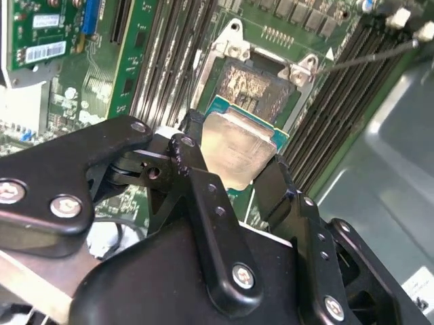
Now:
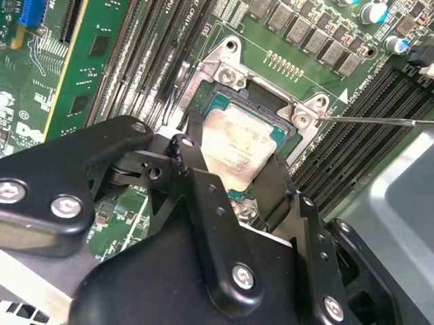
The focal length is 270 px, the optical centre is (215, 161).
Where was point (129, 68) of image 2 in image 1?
[160, 56]
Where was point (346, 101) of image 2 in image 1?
[333, 58]
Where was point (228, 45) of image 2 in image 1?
[232, 26]
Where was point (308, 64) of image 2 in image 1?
[297, 32]
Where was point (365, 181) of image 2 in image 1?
[360, 124]
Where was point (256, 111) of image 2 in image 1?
[261, 75]
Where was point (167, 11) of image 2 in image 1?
[184, 8]
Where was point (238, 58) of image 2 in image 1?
[241, 35]
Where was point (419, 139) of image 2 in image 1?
[400, 81]
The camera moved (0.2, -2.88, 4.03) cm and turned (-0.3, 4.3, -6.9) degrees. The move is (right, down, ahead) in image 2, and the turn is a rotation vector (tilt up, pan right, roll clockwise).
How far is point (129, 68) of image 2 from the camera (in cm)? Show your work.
In image 1: (160, 56)
Lens distortion: small
With the camera's turn undone = (160, 56) rotated by (0.3, -4.3, 6.9) degrees = (152, 45)
Disparity in x = 152 − 129 = 23 px
Pixels from centre = 152 − 215 = -63 px
Depth = (focal length × move right − pixels from centre × move ahead) ÷ disparity = (270 × 0.2 − (-63) × 4.03) ÷ 23 = (54 − (-253.89)) ÷ 23 = 307.89 ÷ 23 = 13.4 cm
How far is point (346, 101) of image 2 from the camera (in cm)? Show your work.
In image 1: (333, 58)
Lens distortion: small
With the camera's turn undone = (333, 58) rotated by (0.3, -4.3, 6.9) degrees = (321, 73)
Disparity in y = 73 − 101 = -28 px
Pixels from centre = 73 − 161 = -88 px
Depth = (focal length × move down − pixels from centre × move ahead) ÷ disparity = (270 × (-2.88) − (-88) × 4.03) ÷ (-28) = (-777.6 − (-354.64)) ÷ (-28) = -422.96 ÷ (-28) = 15.1 cm
